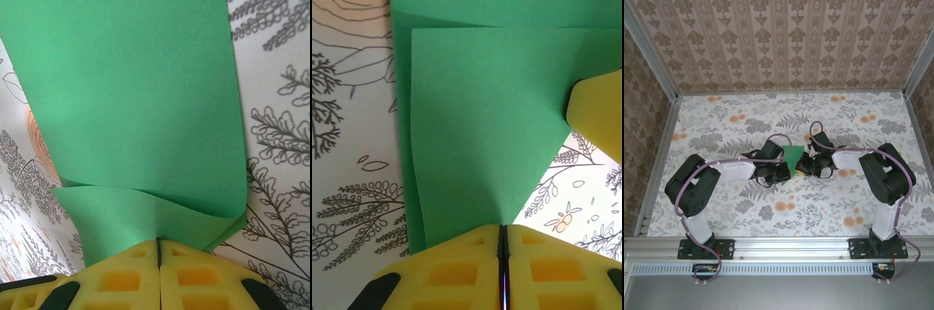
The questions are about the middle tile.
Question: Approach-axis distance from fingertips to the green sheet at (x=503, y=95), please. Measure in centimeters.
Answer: 1.5 centimeters

